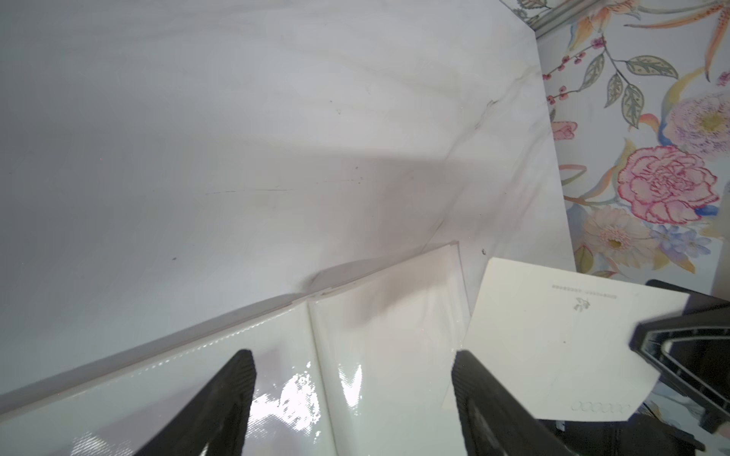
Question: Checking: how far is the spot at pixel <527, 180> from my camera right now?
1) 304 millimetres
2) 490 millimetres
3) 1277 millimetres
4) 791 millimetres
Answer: 2

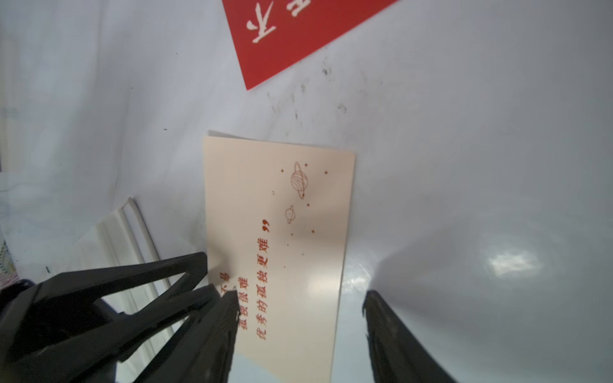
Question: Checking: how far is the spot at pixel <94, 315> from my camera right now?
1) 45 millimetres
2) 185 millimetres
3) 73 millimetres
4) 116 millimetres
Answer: 4

